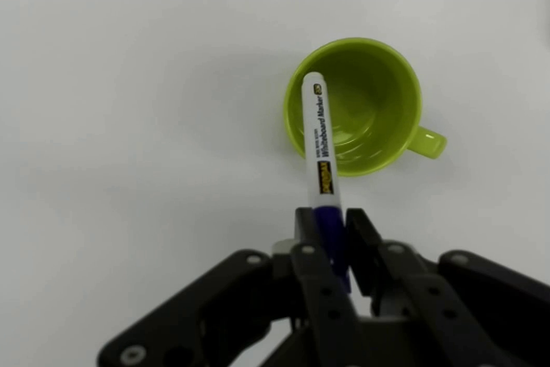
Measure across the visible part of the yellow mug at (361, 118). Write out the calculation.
Physical span ≈ 8.3 cm
Opposite edges: (343, 38), (374, 172)
Span in the image = sqrt((374 - 343)^2 + (172 - 38)^2) = 138 px
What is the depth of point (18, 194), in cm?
36.3
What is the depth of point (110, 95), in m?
0.334
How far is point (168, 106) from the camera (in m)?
0.335
